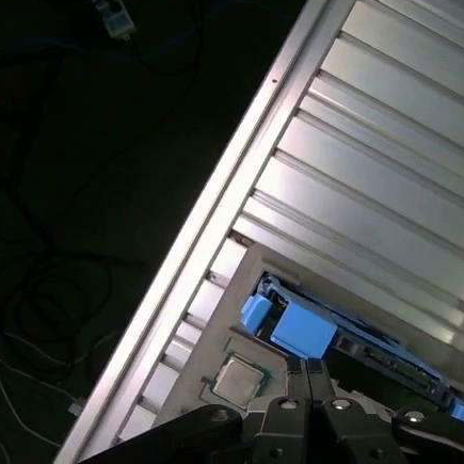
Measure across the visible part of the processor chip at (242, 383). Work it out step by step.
Real size ≈ 3.4 cm
Endpoints: (220, 371), (257, 392)
Size in the image = sqrt((257 - 220)^2 + (392 - 371)^2) = 43 px
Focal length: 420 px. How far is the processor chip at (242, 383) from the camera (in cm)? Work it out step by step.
Depth = focal length * real size / size in the image = 420 * 3.4 / 43 = 33.2 cm
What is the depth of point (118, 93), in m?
1.18
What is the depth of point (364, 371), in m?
0.20
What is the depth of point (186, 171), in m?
1.18
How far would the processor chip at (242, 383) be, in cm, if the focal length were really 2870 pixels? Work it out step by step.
Depth = focal length * real size / size in the image = 2870 * 3.4 / 43 = 226.9 cm
